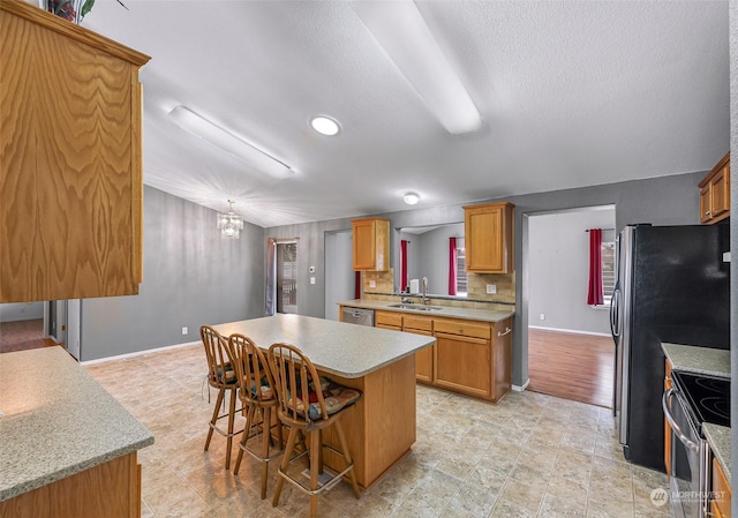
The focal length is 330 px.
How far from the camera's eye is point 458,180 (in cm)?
351

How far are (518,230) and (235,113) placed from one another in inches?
122

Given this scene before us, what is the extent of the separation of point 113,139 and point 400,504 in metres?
2.27

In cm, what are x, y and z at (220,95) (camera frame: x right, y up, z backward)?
(-120, 133, -264)

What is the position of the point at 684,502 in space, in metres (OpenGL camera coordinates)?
(1.43, -1.10, -1.47)

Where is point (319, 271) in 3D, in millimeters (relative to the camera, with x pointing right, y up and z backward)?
(-872, -226, -5797)

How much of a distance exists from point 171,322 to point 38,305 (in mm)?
5745

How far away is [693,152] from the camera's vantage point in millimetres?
2498

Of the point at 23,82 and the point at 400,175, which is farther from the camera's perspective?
the point at 400,175

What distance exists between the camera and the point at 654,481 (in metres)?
2.15

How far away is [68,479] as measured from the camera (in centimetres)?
97

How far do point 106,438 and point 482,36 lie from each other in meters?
2.41

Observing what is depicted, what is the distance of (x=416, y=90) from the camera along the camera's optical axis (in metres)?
2.07

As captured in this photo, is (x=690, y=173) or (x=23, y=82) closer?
(x=23, y=82)

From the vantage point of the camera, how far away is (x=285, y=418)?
1.83m

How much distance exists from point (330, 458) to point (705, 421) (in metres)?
1.96

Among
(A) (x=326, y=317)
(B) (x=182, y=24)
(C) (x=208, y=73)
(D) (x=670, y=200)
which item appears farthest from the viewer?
(A) (x=326, y=317)

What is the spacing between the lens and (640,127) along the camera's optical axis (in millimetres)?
2324

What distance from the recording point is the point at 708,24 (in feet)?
5.13

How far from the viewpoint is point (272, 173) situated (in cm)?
379

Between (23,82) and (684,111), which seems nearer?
(23,82)

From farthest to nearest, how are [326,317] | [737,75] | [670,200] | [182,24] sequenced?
[326,317], [670,200], [182,24], [737,75]

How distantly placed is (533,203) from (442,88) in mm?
2102
